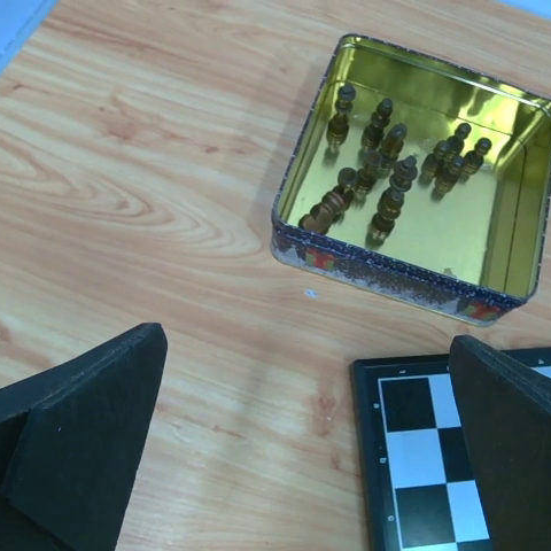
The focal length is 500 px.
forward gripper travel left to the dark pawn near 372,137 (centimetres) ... 24.9
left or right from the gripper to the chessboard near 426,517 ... right
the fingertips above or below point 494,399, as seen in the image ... above
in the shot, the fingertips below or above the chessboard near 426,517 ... above
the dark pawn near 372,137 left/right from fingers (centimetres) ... 4.5 to the right
